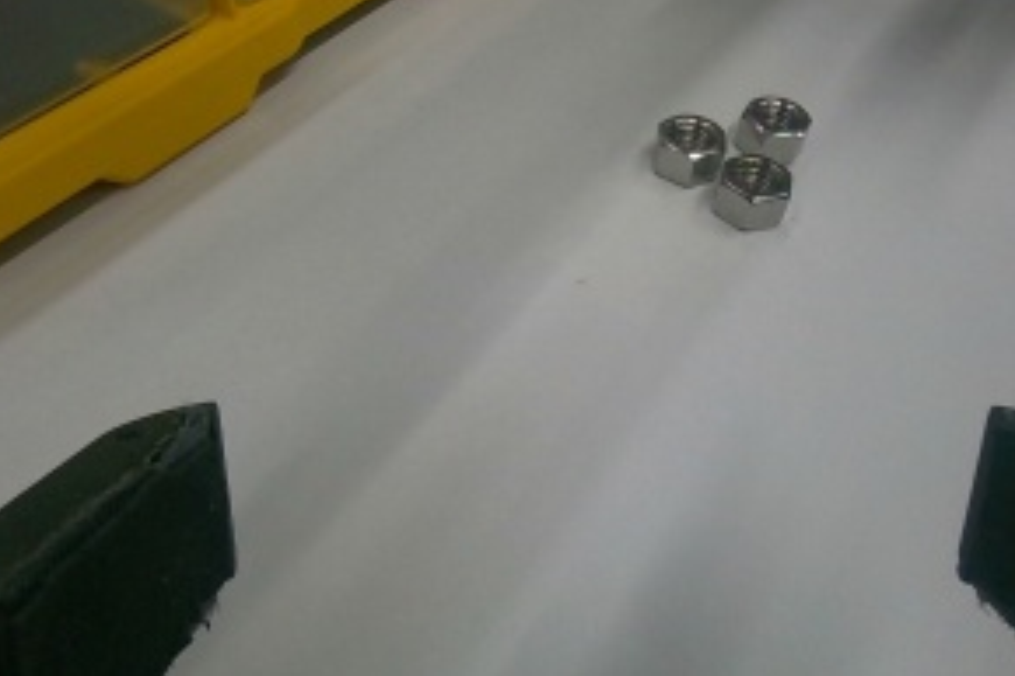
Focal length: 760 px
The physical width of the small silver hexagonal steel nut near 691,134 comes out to 2.1cm.
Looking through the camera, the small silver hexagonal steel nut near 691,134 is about 23.9cm away.
